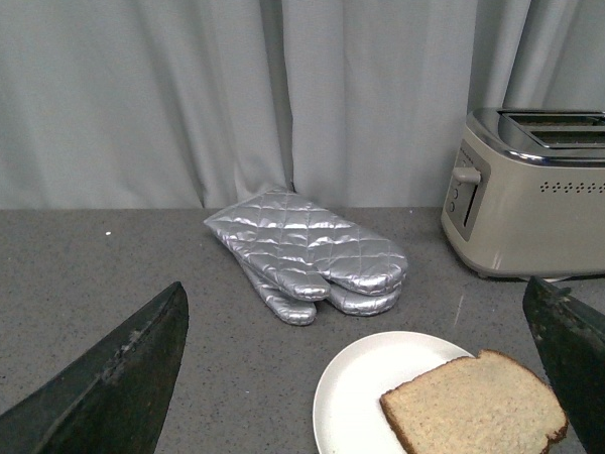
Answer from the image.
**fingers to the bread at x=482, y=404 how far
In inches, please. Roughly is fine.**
Approx. 13 inches

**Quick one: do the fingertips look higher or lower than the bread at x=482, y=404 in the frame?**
Higher

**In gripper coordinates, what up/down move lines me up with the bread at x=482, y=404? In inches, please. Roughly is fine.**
Down 10 inches

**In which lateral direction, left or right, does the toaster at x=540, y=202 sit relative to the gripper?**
Right

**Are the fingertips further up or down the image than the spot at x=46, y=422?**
Up

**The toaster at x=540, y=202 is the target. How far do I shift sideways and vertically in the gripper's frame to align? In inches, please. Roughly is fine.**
Right 10 inches, down 6 inches

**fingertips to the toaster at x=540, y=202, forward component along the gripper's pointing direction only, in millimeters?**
Approx. 325 millimeters

